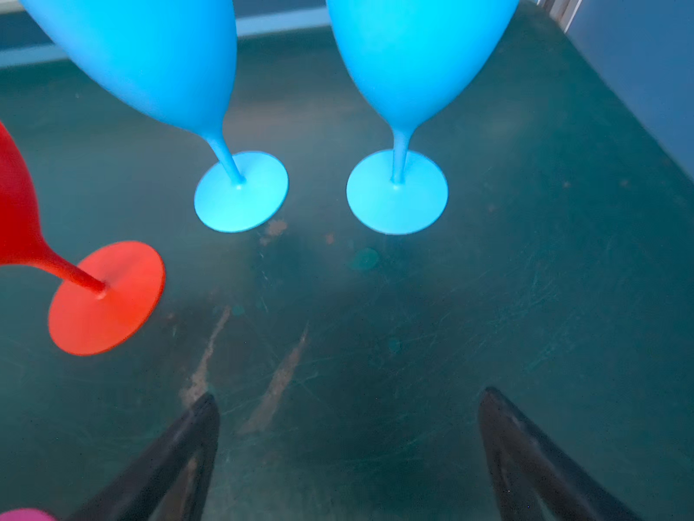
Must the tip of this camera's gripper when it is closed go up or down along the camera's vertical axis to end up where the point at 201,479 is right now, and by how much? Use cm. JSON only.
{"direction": "down", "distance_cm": 1.7}

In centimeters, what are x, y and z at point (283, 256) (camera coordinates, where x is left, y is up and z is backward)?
(4.3, 0.3, -20.0)

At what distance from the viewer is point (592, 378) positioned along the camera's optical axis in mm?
158

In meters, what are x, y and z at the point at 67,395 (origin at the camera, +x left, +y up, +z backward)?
(0.160, -0.072, -0.171)

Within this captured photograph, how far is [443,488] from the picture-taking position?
14.3 cm

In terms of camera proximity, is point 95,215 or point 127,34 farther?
point 95,215

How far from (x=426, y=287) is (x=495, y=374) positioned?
0.06 metres

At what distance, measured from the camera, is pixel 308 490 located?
14.6 centimetres

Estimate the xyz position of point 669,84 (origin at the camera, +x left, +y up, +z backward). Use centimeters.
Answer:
(-30.0, 15.3, -26.4)

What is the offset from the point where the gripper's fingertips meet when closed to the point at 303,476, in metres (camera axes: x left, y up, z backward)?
(0.018, -0.053, -0.050)

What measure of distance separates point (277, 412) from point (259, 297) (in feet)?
0.21

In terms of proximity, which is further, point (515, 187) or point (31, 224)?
point (515, 187)

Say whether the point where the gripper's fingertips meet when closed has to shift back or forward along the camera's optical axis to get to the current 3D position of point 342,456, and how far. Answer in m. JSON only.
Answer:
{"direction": "forward", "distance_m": 0.053}

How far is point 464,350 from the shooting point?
167 mm

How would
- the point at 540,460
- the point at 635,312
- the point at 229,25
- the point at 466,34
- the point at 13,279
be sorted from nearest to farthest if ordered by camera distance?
the point at 540,460
the point at 466,34
the point at 229,25
the point at 635,312
the point at 13,279

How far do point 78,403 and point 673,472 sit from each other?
299mm

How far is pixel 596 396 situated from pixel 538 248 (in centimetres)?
8.0

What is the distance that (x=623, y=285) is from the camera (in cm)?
17.7

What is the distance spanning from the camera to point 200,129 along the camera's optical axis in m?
0.16

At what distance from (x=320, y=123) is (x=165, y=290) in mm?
177

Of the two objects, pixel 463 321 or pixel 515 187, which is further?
pixel 515 187

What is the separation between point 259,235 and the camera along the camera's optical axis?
8.24 inches

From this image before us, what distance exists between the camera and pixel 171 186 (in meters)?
0.23

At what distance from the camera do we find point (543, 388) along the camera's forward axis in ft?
0.52

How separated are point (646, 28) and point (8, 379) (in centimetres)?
58.1

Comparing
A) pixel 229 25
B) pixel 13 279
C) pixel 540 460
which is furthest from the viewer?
pixel 13 279

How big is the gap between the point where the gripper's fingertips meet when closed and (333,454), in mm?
70
